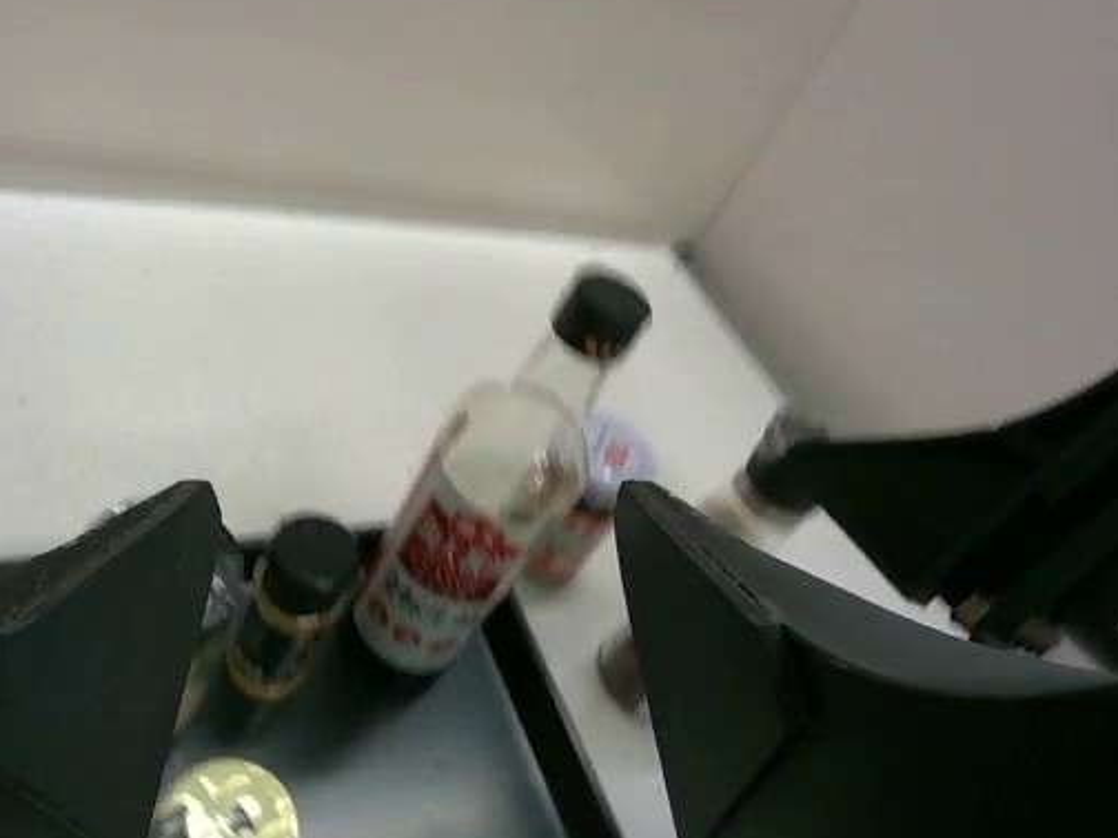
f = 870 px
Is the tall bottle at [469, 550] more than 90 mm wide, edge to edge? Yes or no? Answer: no
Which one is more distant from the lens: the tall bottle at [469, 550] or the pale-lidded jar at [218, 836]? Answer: the tall bottle
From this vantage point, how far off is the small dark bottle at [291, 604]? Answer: 363 mm
